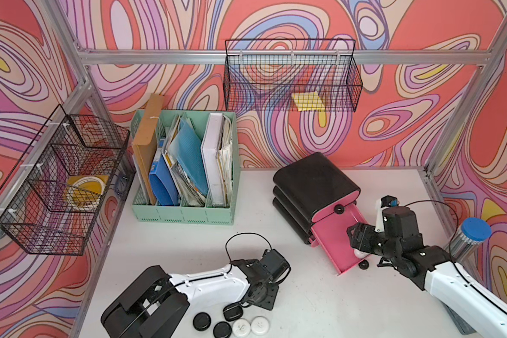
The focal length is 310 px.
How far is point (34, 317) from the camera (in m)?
0.762
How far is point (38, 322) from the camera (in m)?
0.774
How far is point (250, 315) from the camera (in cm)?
87.3
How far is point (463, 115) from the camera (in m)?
1.056
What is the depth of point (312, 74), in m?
0.980
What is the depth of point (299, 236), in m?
1.012
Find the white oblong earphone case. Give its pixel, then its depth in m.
(276, 337), 0.838 m
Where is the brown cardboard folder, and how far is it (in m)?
(145, 144), 0.821 m
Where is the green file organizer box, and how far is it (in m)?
(223, 214), 1.026 m
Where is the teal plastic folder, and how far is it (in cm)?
(186, 142), 94.7 cm
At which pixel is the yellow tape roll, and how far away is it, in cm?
(80, 192), 71.1 cm
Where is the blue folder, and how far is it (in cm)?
(165, 188), 95.3 cm
